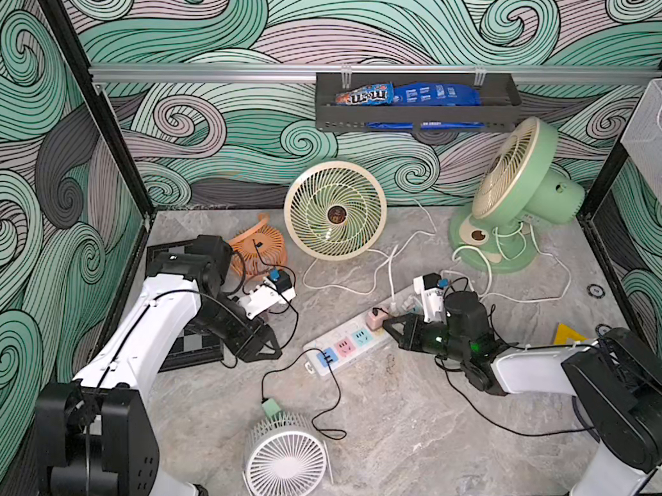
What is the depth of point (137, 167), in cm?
117.3
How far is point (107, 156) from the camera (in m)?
1.094
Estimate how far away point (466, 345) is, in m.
0.740
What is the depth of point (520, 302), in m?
1.048
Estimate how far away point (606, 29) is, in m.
0.921
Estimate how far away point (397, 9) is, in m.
0.885
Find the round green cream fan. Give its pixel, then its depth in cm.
(334, 210), 103.2 cm
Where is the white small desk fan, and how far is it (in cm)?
(287, 463), 73.4 cm
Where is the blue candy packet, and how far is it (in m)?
(406, 95), 0.943 m
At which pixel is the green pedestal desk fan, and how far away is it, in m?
(523, 185), 0.871 m
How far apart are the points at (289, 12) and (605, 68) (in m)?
0.659
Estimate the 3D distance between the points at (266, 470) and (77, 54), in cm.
86.3
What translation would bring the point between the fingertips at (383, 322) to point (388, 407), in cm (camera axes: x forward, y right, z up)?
-2.7, 0.8, -15.9
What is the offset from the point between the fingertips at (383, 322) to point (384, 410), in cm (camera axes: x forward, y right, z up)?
-3.1, -0.1, -16.2
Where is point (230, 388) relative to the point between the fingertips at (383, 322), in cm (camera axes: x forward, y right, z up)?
-0.8, -30.1, -12.8
